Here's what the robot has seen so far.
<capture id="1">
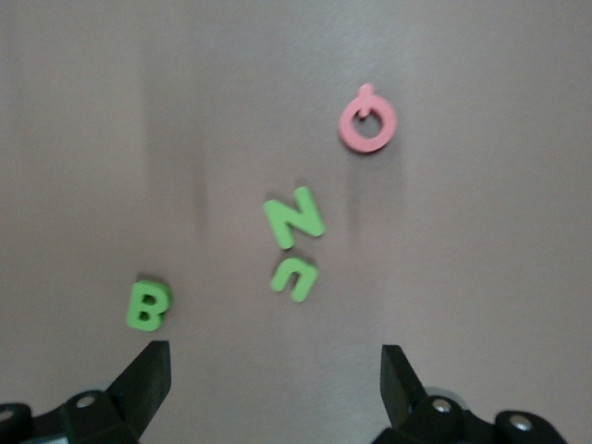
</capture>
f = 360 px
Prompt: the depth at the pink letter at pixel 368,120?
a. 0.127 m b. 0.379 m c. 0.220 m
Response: c

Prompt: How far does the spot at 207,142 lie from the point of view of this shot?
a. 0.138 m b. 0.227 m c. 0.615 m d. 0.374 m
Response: b

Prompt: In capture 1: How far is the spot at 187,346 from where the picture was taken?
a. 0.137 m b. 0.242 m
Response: b

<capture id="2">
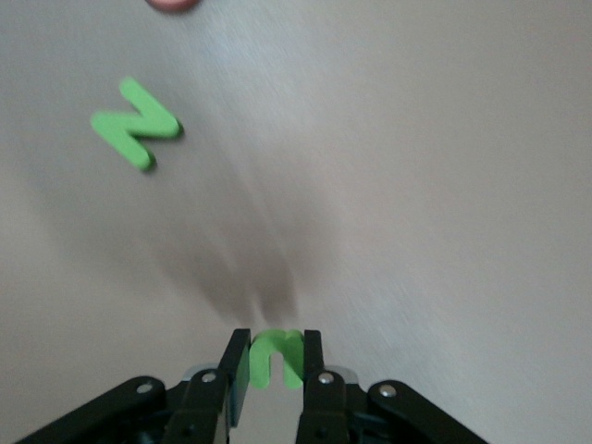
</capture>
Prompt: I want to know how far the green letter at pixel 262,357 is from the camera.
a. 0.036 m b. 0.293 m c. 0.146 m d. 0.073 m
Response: c

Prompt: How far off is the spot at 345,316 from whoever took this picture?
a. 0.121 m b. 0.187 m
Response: b

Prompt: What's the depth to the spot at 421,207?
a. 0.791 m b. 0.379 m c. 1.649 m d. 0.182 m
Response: d

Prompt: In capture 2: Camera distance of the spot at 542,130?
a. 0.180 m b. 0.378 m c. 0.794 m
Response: a

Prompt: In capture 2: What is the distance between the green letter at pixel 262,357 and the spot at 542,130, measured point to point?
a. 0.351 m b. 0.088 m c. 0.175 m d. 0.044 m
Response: c

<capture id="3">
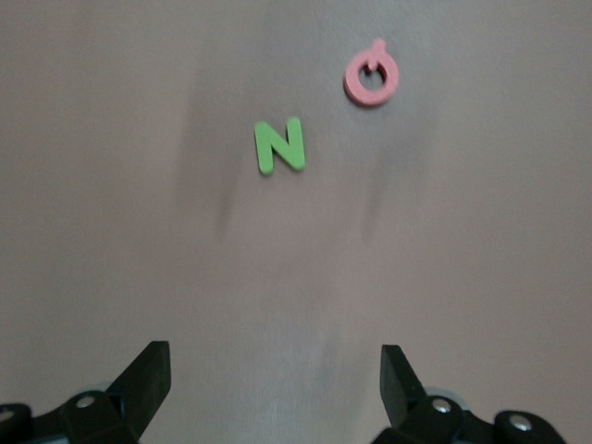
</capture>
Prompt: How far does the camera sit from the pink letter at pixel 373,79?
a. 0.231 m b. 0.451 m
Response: a

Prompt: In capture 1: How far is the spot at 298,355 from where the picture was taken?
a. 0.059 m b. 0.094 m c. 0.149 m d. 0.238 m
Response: d

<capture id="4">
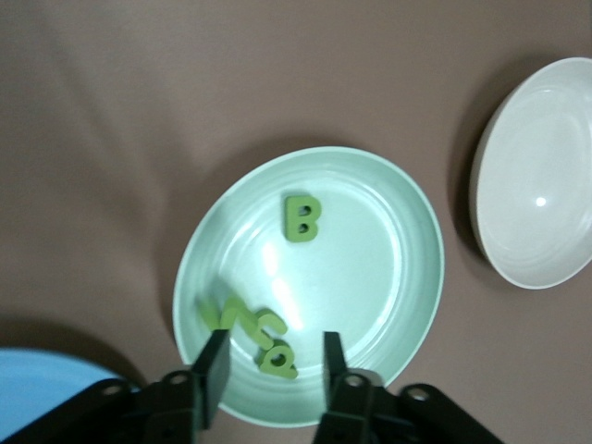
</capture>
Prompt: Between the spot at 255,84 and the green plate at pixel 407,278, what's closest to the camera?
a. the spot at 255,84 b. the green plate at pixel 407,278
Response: a

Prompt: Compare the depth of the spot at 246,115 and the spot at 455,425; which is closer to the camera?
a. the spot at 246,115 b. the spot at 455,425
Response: b

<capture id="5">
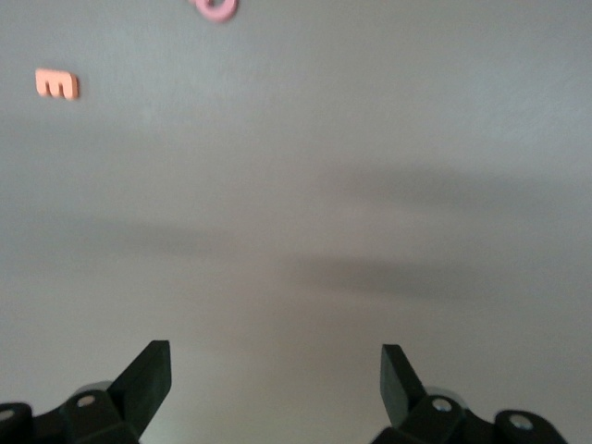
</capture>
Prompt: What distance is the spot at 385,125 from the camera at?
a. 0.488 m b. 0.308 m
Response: b

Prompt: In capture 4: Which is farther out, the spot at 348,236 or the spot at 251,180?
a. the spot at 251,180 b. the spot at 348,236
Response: b

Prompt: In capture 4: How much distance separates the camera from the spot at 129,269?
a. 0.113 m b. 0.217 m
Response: b

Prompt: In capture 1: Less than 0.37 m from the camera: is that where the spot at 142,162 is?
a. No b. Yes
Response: b

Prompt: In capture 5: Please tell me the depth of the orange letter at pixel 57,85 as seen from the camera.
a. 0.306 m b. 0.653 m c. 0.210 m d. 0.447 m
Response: a

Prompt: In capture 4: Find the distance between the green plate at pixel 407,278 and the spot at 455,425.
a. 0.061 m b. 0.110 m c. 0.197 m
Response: c

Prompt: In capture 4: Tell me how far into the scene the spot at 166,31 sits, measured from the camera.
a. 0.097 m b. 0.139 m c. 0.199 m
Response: c

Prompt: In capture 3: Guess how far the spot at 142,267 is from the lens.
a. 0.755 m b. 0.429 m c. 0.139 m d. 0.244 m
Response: d

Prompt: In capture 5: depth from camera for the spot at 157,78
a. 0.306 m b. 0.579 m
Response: a

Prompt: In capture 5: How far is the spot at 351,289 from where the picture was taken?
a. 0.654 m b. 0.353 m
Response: b

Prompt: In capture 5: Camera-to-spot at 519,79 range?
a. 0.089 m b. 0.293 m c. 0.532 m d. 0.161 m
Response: b

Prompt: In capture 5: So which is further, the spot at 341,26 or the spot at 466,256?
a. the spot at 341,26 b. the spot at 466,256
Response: b

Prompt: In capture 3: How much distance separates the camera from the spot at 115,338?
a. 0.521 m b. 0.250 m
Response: b

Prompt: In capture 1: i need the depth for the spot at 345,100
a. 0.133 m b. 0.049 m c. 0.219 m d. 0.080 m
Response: c

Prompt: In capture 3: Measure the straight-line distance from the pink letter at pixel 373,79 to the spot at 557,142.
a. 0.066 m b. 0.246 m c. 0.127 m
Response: c

